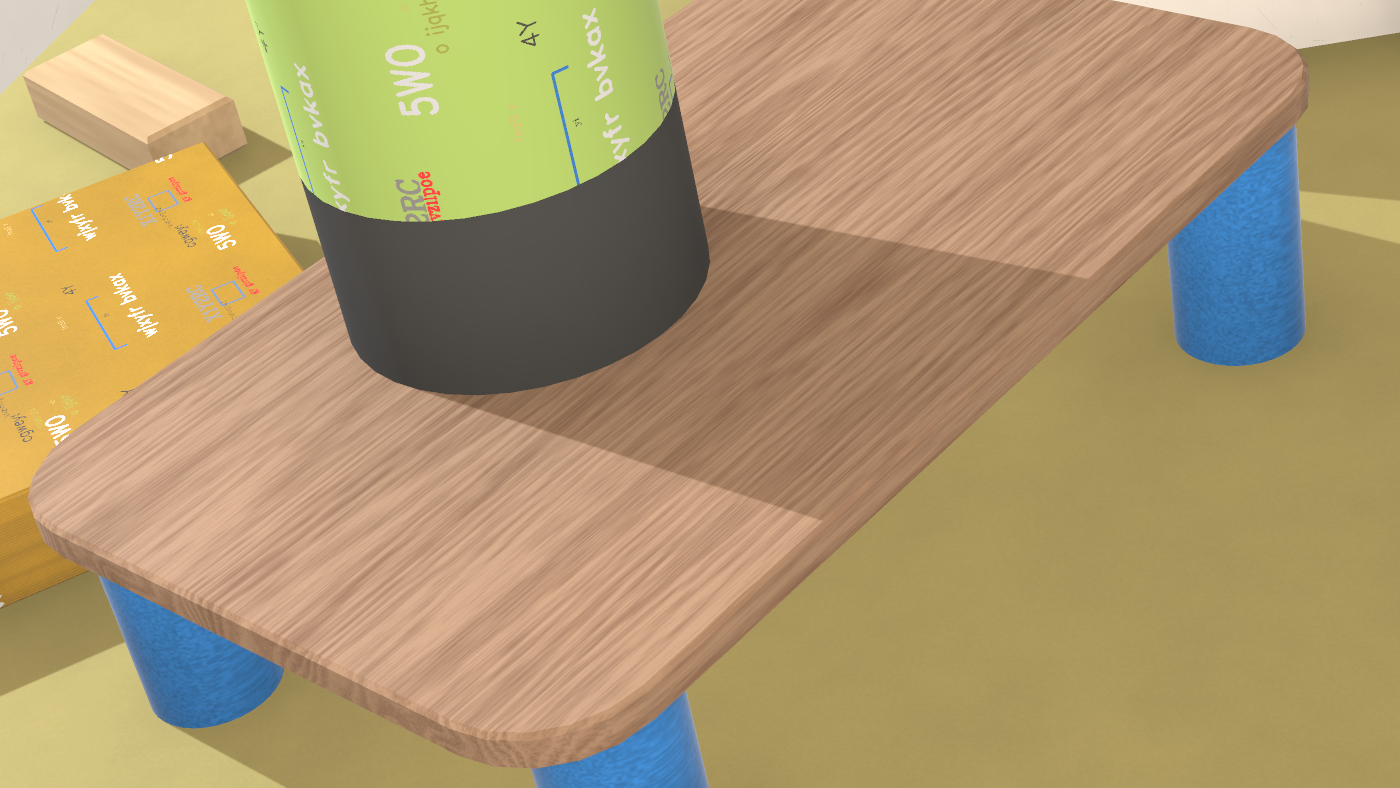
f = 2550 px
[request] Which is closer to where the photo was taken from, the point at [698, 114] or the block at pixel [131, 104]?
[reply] The point at [698, 114]
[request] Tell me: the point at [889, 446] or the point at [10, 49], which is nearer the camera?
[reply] The point at [889, 446]
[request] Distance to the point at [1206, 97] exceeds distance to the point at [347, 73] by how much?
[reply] 0.081 m
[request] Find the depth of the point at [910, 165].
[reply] 0.538 m
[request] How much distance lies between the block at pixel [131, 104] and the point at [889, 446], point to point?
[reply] 0.350 m
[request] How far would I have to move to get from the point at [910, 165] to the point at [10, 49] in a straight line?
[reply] 0.747 m
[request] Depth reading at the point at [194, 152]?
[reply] 0.680 m
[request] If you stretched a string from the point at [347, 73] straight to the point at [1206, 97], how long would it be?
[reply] 0.189 m
